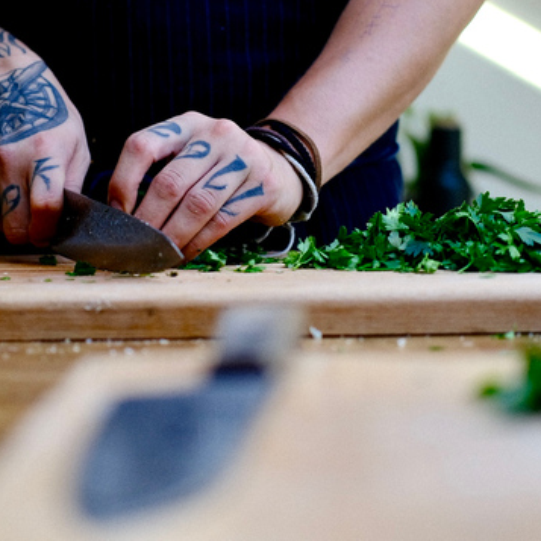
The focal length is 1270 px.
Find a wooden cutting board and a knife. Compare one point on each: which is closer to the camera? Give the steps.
Wooden cutting board: pixel (318, 294), depth ≈ 73.0 cm
Knife: pixel (187, 422), depth ≈ 49.2 cm
Compare the depths: 49.2 < 73.0
Closer: knife
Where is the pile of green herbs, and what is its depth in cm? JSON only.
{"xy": [450, 243], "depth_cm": 85.0}
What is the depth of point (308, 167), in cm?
89.4
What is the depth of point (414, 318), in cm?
73.2
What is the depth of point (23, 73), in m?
0.94
